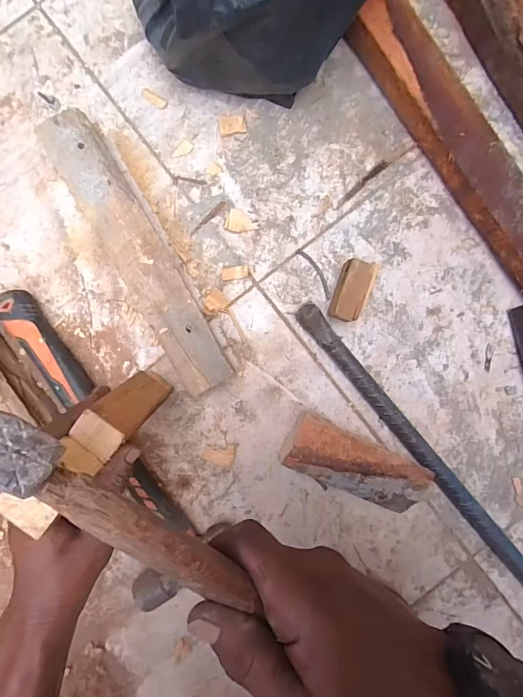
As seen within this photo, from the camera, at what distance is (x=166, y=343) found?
1.346 ft

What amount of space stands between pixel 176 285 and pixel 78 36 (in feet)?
1.011

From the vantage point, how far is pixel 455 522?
17.76 inches

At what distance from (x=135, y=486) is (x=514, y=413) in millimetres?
433

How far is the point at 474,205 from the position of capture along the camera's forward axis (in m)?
0.426

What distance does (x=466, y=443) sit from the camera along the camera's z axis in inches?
17.81

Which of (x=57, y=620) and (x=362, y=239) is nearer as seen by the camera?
(x=57, y=620)

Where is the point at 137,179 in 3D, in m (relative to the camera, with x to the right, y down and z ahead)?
(-0.140, -0.192, 0.446)

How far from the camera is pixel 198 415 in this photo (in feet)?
1.470

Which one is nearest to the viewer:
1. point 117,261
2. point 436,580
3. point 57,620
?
point 57,620

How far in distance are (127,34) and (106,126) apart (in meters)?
0.106

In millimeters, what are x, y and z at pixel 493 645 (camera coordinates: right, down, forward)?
(120, 154, 204)

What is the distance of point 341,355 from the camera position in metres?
0.434

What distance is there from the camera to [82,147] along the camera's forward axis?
1.333 feet

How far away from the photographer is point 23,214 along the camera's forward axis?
1.452ft

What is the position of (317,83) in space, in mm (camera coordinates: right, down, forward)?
(64, -302, 450)

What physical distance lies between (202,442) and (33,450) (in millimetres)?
321

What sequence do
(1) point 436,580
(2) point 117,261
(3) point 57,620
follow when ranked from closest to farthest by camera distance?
(3) point 57,620 < (2) point 117,261 < (1) point 436,580

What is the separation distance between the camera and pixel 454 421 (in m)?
0.452

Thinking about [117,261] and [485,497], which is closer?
[117,261]

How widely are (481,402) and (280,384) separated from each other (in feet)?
0.758

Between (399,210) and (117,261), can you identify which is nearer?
(117,261)

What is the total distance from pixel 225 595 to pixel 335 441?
251 millimetres
